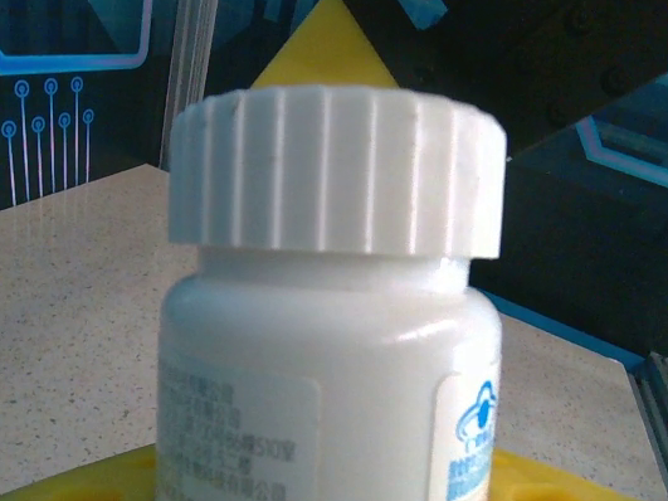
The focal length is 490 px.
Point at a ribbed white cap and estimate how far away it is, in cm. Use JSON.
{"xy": [336, 169], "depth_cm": 4.3}
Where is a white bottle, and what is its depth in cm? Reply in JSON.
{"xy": [331, 345], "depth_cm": 4.5}
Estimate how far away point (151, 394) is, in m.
0.370
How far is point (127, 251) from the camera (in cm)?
52.8
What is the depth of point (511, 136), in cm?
13.3
